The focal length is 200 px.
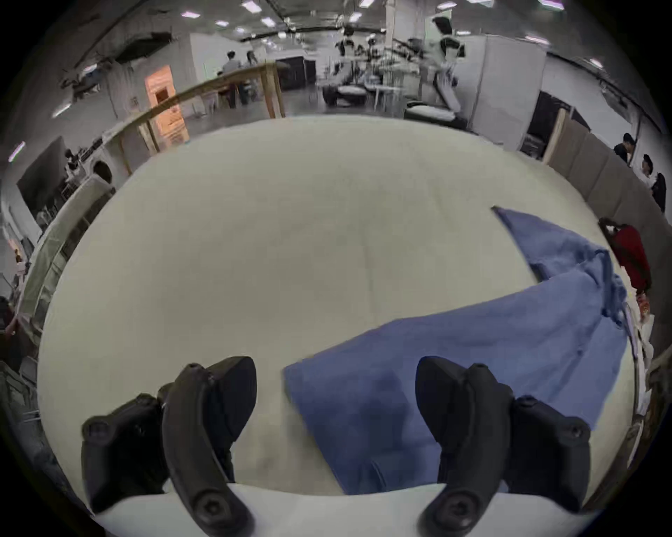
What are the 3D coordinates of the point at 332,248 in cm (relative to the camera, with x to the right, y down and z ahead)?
(-0.4, -1.9, 18.4)

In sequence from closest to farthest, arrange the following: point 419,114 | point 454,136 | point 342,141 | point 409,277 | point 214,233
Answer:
point 409,277, point 214,233, point 342,141, point 454,136, point 419,114

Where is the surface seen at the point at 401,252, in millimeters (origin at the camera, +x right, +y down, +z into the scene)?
(62, -16, 180)

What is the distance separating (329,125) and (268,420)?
63.2cm

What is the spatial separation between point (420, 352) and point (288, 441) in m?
0.11

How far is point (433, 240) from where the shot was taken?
189 millimetres

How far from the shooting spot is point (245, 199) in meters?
0.24

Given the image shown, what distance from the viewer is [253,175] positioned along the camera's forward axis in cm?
28.8

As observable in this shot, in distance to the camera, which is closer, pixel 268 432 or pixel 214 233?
pixel 268 432

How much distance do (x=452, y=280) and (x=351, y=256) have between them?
95mm

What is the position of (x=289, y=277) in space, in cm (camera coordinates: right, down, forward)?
(-4.0, 0.7, 16.5)

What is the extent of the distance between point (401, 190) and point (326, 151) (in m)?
0.18

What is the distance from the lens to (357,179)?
264 millimetres

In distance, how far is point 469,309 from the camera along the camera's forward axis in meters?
0.14

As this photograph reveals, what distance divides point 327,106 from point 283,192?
11.712 feet

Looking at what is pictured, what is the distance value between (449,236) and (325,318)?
6.21 inches

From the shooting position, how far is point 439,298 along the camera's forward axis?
15.0cm

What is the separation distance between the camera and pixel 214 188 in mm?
274

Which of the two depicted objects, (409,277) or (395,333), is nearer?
(395,333)

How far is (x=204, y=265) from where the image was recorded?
0.579ft

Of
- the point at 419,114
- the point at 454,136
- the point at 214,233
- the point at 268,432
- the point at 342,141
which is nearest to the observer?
the point at 268,432

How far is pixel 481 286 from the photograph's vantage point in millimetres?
154

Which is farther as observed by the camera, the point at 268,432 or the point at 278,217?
the point at 278,217
